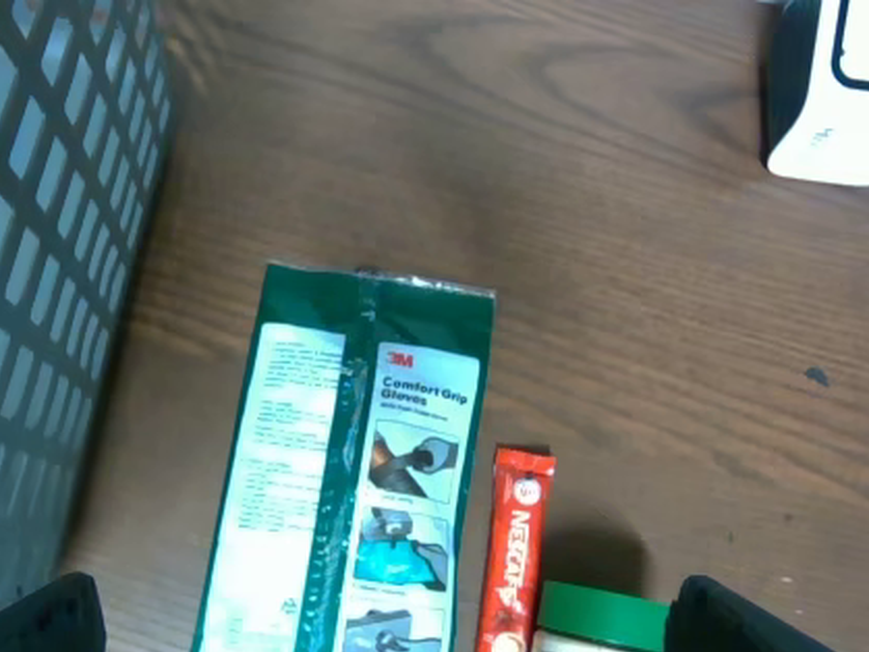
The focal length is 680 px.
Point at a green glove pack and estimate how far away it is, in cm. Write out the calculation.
Pixel: (322, 646)
Edges: (223, 504), (458, 530)
Size in pixels = √((458 - 223)² + (530 - 504)²) = 236 px
Physical size ≈ 12.8 cm
Distance from the camera = focal length × physical size / size in pixels = 680 × 12.8 / 236 = 36.9 cm
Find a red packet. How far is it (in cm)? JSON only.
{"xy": [525, 468], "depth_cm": 37.9}
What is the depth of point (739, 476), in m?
0.394
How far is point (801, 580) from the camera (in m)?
0.380
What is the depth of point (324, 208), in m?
0.423
